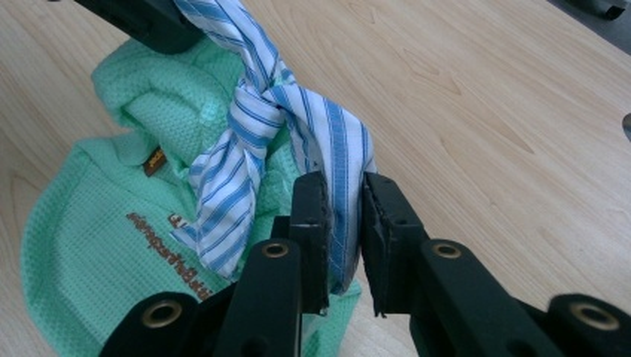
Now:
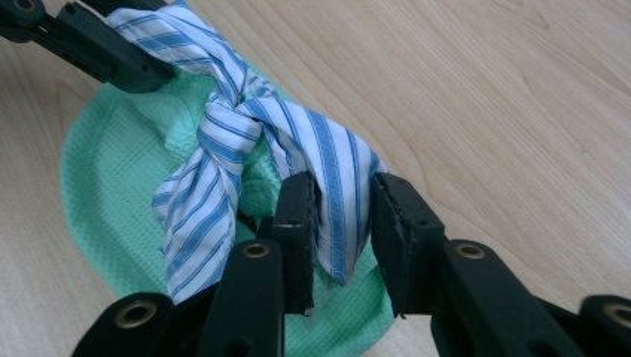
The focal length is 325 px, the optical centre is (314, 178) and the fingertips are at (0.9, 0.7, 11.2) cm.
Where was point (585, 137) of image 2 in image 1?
[493, 191]
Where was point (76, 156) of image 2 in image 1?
[36, 235]
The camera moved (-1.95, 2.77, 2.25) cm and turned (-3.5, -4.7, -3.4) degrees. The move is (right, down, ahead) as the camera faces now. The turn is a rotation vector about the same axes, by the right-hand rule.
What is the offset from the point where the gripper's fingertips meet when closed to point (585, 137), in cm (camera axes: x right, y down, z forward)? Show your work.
In image 1: (493, 191)
Lens distortion: small
Without the rotation = (493, 191) rotated by (3.5, 4.7, 3.4) degrees = (529, 183)
Parallax in x = 529 - 585 = -56 px
Pixels from centre = 529 - 314 = 215 px
Depth = (focal length · move right - pixels from centre · move ahead) / parallax = (325 · (-1.95) - 215 · 2.25) / (-56) = (-633.75 - 483.75) / (-56) = -1117.5 / (-56) = 20.0 cm
Right of the camera ≈ 16.9 cm
Down from the camera ≈ -2.5 cm
From the fingertips = (right, down, depth) - fingertips = (16.9, -2.5, 20.0) - (0.9, 0.7, 11.2) = (16.0, -3.2, 8.8) cm
Would closing now pinch that exact spot? no
